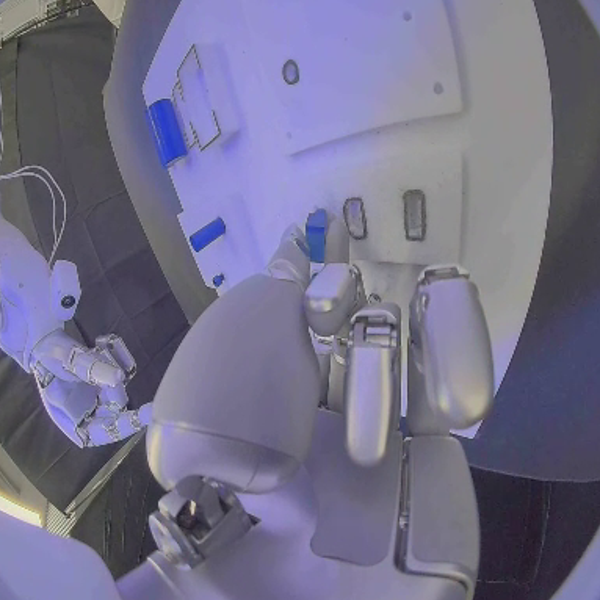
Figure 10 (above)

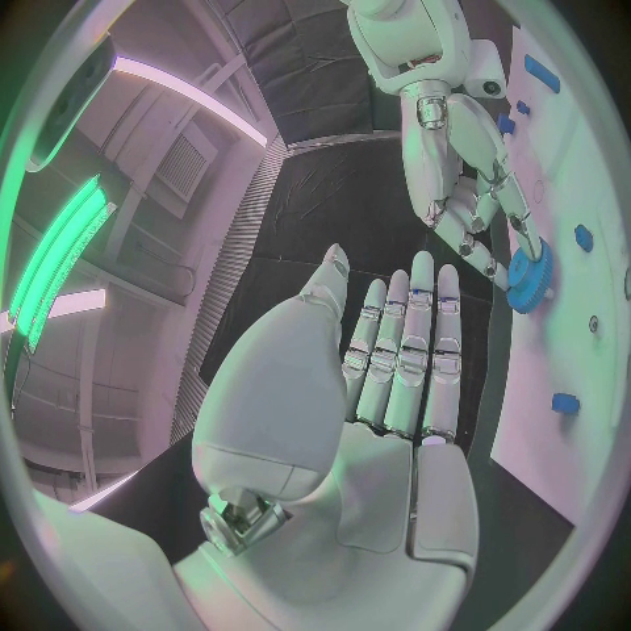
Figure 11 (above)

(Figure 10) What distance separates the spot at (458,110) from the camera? About 66 mm.
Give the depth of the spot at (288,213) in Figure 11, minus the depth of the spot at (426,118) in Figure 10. 964 mm.
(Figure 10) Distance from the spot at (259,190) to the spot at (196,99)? About 91 mm.
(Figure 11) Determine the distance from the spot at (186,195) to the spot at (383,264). About 1983 mm.
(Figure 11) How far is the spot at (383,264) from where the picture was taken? About 726 mm.
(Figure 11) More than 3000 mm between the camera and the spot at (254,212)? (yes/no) No.
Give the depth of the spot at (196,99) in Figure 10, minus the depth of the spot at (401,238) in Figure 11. -569 mm.
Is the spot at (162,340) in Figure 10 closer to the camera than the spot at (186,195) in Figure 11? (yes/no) Yes.
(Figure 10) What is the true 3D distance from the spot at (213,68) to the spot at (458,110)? About 171 mm.
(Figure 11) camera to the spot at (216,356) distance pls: About 1031 mm.
